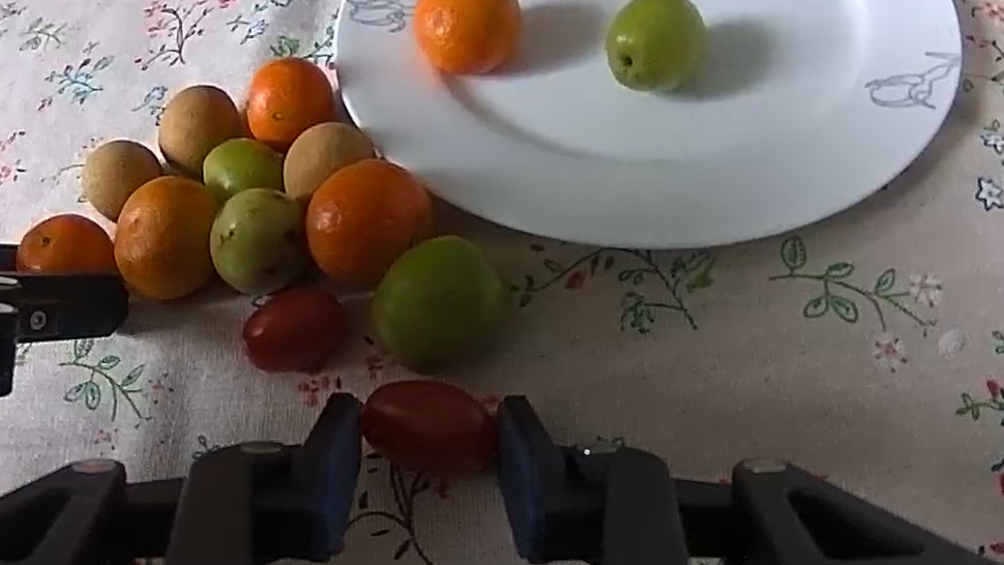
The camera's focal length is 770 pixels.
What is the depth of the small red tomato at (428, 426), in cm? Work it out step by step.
Actual size ≈ 1.9 cm
Endpoints: (423, 472), (435, 379)
Size in the image = √((435 - 423)² + (472 - 379)²) = 94 px
Distance from the camera = focal length · actual size / size in the image = 770 · 1.9 / 94 = 15.6 cm
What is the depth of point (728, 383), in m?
0.17
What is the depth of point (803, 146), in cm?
18.7
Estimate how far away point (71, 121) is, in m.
0.29
